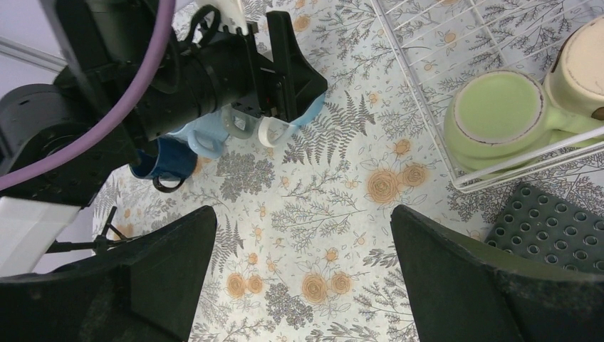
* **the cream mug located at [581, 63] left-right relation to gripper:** Right.
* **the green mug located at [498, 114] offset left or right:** 5.4 inches right.
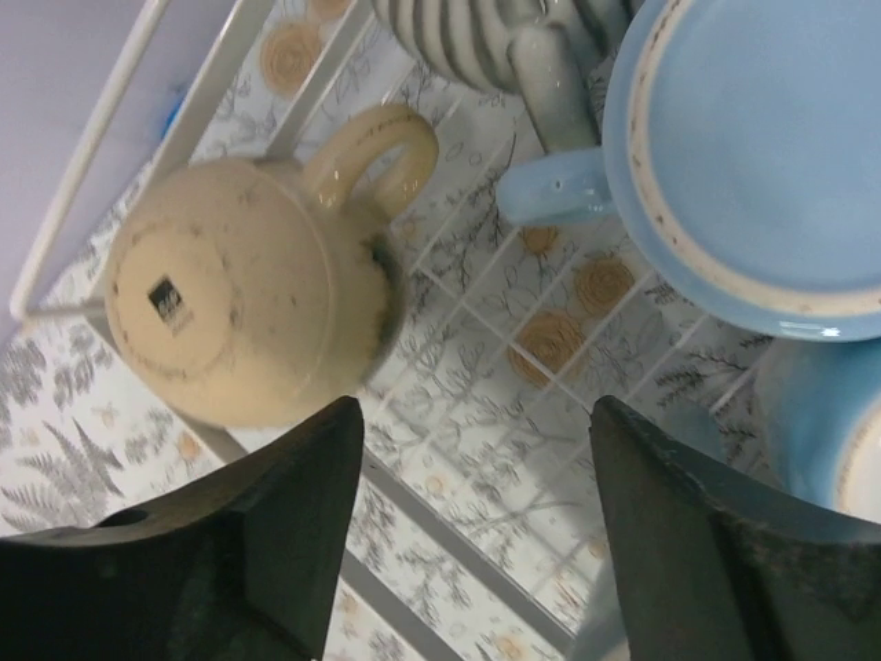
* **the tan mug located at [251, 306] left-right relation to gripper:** Left.
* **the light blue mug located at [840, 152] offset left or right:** 3.1 inches right.
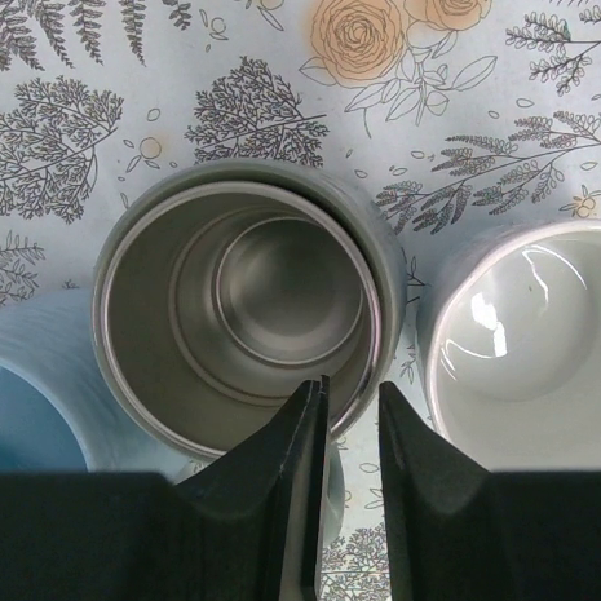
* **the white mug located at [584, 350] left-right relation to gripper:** Right.
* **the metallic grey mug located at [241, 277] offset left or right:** 1.7 inches left.
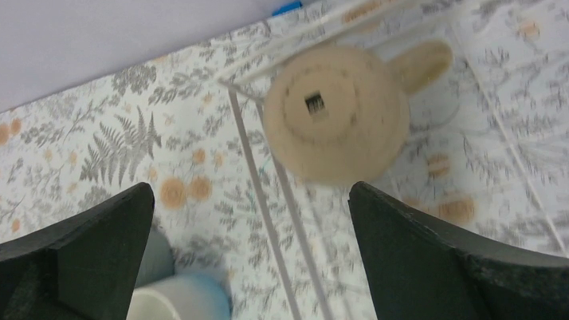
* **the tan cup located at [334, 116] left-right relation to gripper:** Right.
